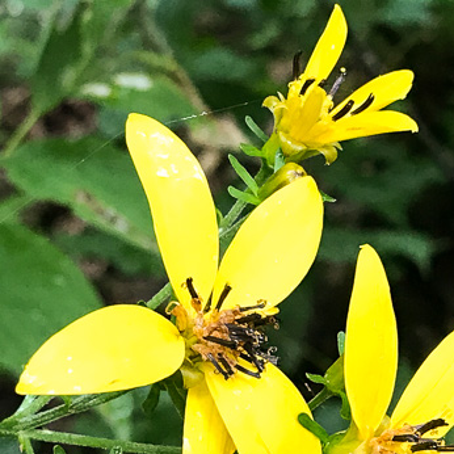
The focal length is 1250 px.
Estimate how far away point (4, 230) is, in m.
0.172
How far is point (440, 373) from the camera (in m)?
0.137
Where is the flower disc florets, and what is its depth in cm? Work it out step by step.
Position in the image: (226, 333)
Edge pixels: (167, 310), (276, 358)
Size in pixels = √((276 - 167)² + (358 - 310)²) = 119 px
Physical size ≈ 1.2 cm
Depth = focal length × physical size / size in pixels = 1250 × 1.2 / 119 = 12.6 cm
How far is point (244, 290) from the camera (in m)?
0.131
